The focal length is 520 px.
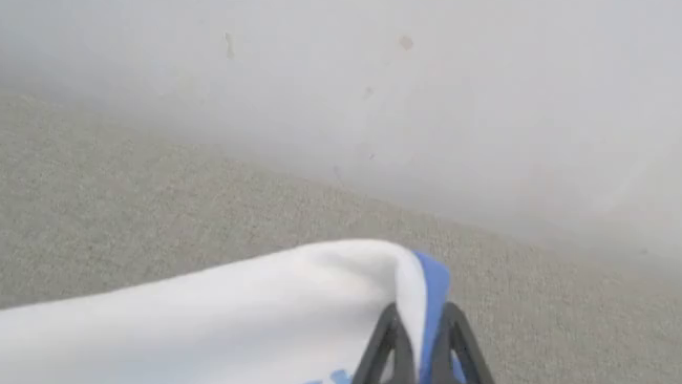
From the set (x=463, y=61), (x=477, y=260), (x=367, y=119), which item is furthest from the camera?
(x=367, y=119)

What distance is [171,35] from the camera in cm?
42.6

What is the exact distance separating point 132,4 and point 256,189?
0.190m

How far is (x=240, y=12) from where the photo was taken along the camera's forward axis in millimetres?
397

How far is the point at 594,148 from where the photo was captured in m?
0.397

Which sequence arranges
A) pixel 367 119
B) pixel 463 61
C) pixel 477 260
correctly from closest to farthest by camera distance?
pixel 477 260
pixel 463 61
pixel 367 119

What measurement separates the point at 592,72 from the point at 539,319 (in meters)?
0.185

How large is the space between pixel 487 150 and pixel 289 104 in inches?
6.57

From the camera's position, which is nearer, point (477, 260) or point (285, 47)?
point (477, 260)

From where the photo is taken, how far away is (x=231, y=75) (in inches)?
17.25

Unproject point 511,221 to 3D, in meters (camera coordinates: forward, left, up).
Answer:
(0.474, -0.160, -0.028)

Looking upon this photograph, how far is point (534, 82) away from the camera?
1.220ft

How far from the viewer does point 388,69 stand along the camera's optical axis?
0.397 meters

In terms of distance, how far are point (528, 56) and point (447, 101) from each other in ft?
0.231

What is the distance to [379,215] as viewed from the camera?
32.5 centimetres

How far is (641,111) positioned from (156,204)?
334mm

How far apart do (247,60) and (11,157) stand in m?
0.178

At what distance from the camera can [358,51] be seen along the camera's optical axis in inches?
15.52

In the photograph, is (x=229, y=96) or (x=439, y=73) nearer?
(x=439, y=73)

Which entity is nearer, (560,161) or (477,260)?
(477,260)

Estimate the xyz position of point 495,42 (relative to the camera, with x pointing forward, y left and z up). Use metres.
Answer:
(0.360, -0.107, 0.103)

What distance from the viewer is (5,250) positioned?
25.8 centimetres

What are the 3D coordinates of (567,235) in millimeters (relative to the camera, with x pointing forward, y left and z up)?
(471, -215, -41)
